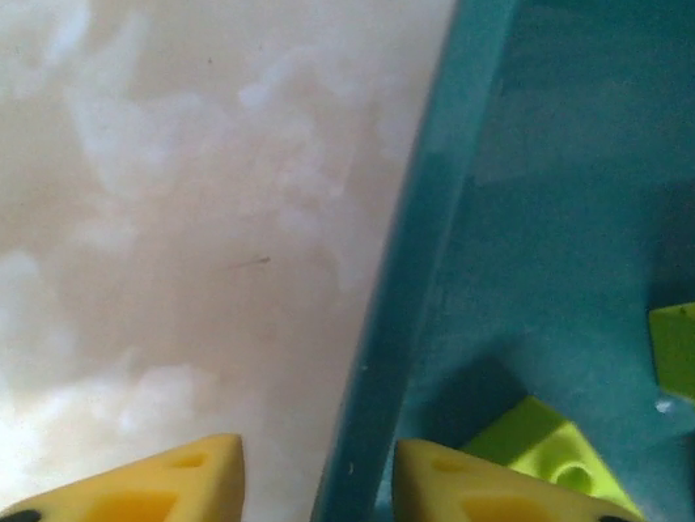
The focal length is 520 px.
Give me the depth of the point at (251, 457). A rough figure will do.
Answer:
~0.12 meters.
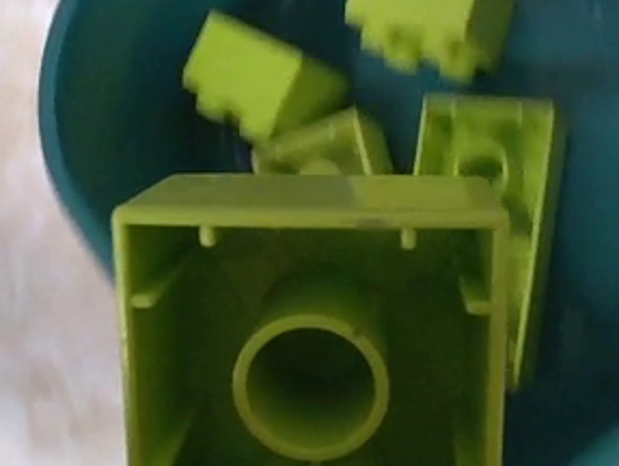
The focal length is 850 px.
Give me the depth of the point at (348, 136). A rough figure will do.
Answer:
~0.22 meters.
